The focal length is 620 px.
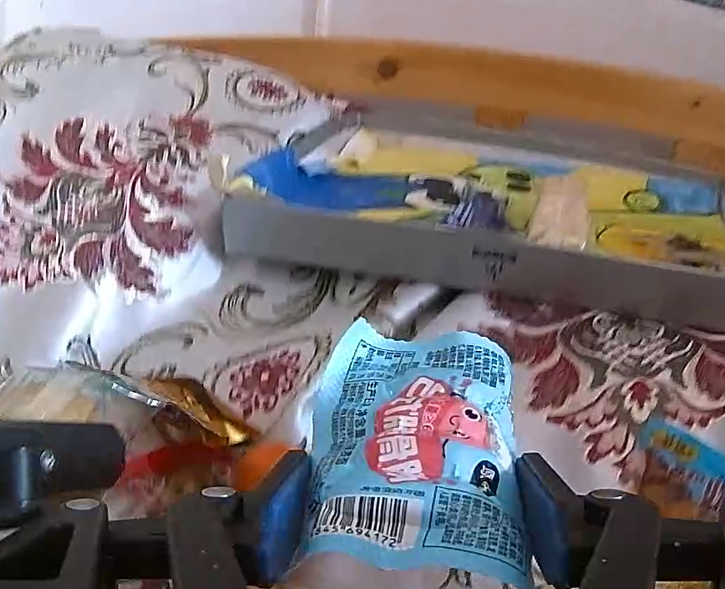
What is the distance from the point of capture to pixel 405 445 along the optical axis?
13.3cm

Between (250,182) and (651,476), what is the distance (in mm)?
299

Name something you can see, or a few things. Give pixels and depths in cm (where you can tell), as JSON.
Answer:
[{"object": "floral tablecloth", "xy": [74, 210], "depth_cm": 38.0}, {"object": "shallow grey tray", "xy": [492, 252], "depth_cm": 32.8}, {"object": "gold-wrapped sweet", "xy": [200, 415]}, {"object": "light blue snack packet", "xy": [417, 453], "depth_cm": 13.0}, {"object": "blue-and-orange packet", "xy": [701, 474], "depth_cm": 23.6}]

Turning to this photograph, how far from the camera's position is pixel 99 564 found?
7.5 centimetres

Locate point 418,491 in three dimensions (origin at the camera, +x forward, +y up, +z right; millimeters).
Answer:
(119, -39, 11)

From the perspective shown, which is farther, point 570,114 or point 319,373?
point 570,114

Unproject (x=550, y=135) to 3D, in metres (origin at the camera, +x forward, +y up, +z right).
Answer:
(0.539, 0.146, 0.169)

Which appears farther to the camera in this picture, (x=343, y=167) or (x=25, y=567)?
(x=343, y=167)

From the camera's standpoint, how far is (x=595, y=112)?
1.699 feet

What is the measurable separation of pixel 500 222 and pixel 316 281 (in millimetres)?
120

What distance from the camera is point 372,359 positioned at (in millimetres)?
163

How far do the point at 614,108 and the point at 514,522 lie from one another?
1.608ft

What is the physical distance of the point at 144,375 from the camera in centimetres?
31.9

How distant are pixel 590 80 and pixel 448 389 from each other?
1.502ft

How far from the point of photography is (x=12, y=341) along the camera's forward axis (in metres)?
0.297

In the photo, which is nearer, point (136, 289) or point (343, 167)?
point (136, 289)

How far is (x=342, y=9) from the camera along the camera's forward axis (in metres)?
0.622

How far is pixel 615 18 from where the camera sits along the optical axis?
544 mm
